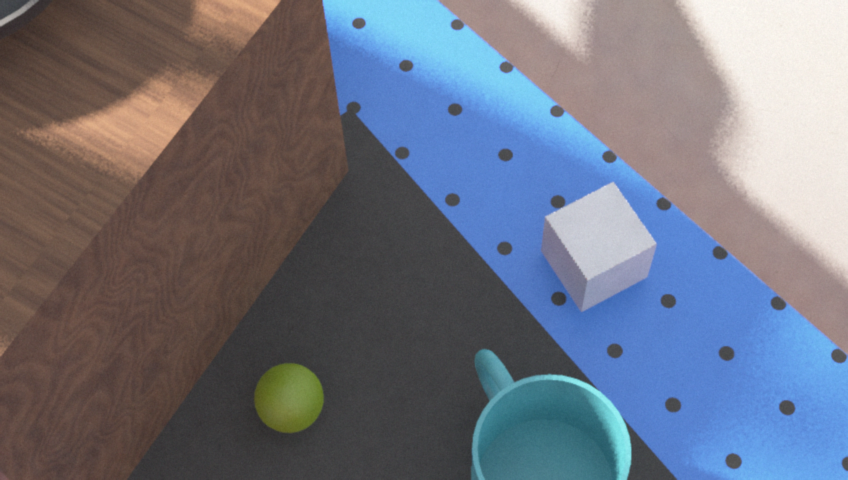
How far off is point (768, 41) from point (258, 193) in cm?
43.7

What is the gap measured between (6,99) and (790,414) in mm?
507

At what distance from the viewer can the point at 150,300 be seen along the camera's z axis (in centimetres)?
77.3

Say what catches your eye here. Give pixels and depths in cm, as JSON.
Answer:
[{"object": "block", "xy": [597, 246], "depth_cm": 87.8}]

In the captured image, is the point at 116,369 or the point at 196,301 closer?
the point at 116,369

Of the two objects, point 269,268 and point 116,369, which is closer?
point 116,369

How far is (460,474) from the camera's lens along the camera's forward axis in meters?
0.868

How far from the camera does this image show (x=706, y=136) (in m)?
1.222

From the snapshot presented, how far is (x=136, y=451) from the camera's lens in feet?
2.833

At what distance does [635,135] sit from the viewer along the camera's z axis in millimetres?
1324

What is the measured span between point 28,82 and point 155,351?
180mm

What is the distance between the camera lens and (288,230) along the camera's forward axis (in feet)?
3.001

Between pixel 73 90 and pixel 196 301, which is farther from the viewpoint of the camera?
pixel 196 301

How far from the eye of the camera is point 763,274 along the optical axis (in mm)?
1309

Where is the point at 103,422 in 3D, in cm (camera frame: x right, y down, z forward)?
(-18.2, 10.4, 79.6)

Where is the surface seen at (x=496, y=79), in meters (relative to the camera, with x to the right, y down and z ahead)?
(0.051, -0.114, 0.993)

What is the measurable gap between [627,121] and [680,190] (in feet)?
0.272

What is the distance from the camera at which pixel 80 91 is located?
715 millimetres
